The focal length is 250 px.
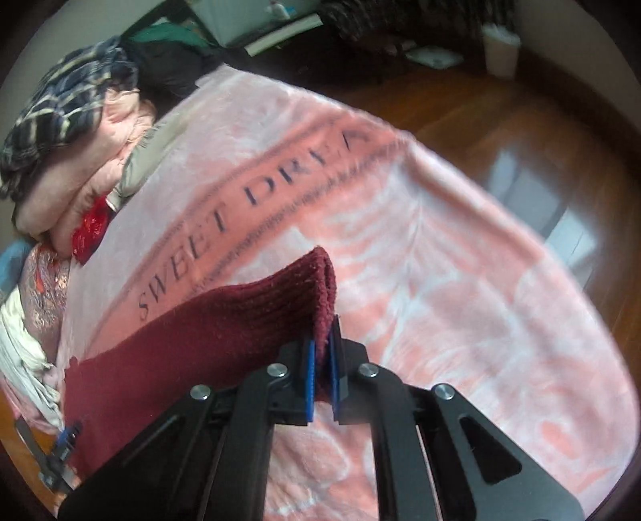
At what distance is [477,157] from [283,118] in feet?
2.492

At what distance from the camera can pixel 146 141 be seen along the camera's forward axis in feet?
1.333

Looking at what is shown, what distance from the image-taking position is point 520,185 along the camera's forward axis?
0.611 m

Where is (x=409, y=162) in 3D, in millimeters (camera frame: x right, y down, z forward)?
(83, -96, 209)

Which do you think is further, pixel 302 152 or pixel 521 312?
pixel 302 152

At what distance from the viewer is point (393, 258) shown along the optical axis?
6.99 inches

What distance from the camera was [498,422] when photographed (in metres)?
0.105

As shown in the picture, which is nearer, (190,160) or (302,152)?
(302,152)

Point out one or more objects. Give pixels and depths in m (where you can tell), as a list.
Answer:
- wooden floor [521,132]
- dark red garment [240,321]: 0.147 m

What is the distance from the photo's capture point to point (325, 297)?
4.37 inches

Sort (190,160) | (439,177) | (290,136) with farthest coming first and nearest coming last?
(190,160) > (290,136) > (439,177)

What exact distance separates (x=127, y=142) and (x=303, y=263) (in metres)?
0.817

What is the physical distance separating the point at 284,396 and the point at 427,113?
3.847 feet

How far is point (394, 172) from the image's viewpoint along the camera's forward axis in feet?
0.690

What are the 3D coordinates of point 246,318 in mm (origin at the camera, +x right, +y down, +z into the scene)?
(-46, 34, 145)

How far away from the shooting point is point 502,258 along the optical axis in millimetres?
147

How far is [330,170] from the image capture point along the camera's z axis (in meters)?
0.236

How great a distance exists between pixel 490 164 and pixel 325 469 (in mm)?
960
